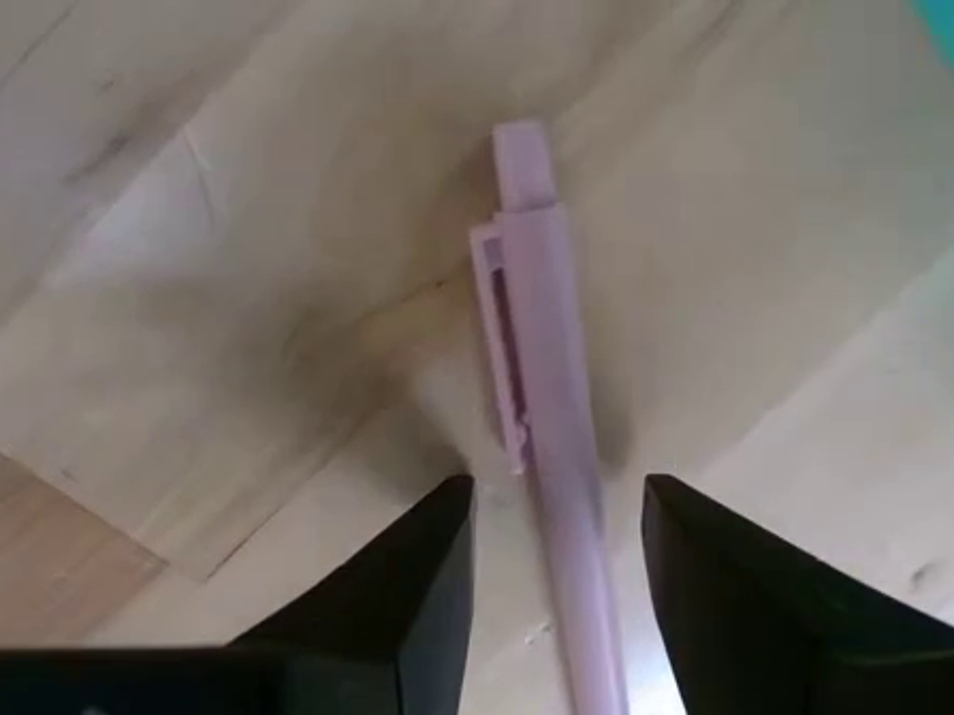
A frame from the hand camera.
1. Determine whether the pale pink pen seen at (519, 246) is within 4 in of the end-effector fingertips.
Yes.
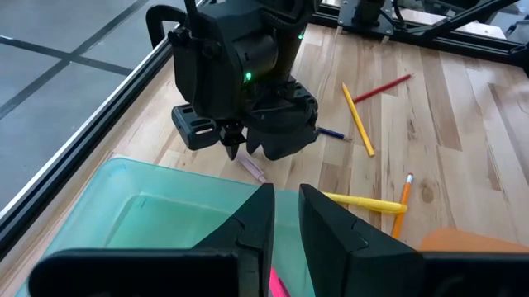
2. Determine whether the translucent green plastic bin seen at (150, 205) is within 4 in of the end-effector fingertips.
No.
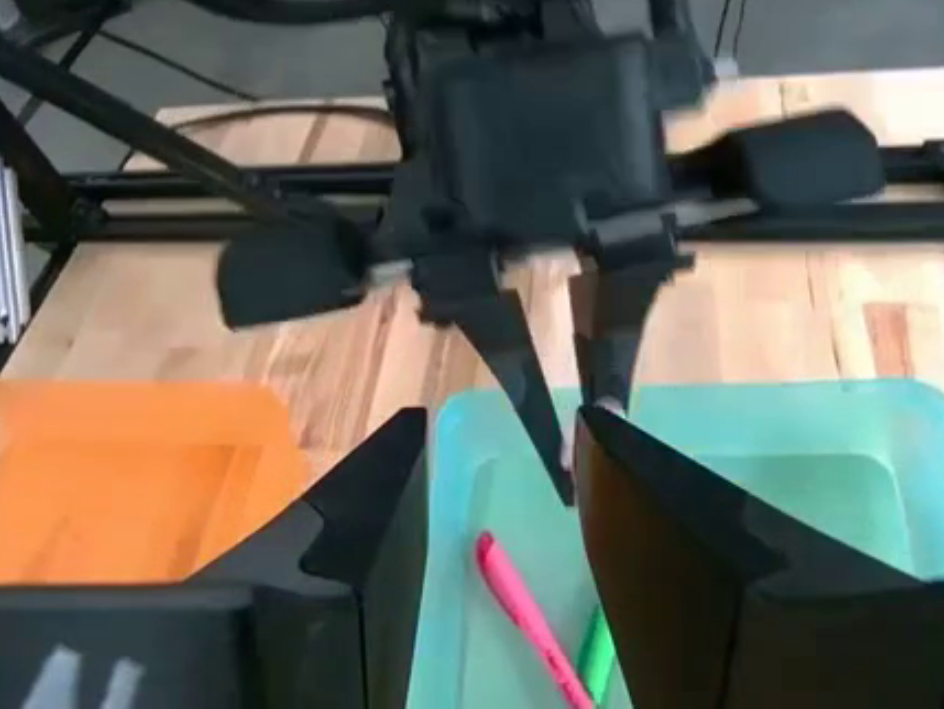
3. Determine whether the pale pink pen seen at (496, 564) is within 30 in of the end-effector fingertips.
Yes.
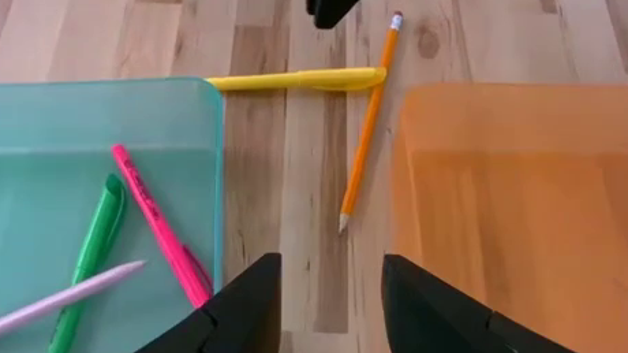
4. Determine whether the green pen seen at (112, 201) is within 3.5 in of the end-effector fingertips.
No.
